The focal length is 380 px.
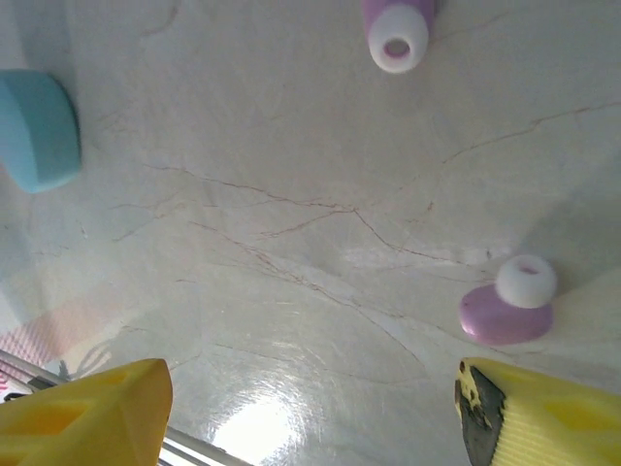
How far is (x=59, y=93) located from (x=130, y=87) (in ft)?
0.166

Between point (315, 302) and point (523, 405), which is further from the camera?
point (315, 302)

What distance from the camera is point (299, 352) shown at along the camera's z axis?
0.163m

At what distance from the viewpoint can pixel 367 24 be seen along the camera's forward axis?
80 mm

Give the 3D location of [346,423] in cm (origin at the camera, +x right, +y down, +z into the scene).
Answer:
(1.8, 8.3, 16.5)

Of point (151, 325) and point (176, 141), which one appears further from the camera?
point (151, 325)

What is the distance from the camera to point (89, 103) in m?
0.174

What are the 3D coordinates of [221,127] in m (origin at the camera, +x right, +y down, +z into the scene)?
(-0.030, -0.038, 0.135)

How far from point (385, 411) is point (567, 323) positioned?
0.078 metres

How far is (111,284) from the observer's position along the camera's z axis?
0.799ft

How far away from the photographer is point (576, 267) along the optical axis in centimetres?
9.0

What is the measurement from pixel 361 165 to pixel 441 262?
0.118 ft

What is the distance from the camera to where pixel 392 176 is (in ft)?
0.350

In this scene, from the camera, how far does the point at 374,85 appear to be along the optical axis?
99 mm

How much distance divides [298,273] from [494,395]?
8.2cm

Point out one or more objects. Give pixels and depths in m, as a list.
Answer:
- wireless bluetooth earbuds (509, 306): 0.101 m

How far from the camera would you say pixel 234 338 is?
0.188m

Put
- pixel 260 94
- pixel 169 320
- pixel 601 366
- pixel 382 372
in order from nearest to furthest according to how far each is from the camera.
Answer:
1. pixel 601 366
2. pixel 260 94
3. pixel 382 372
4. pixel 169 320
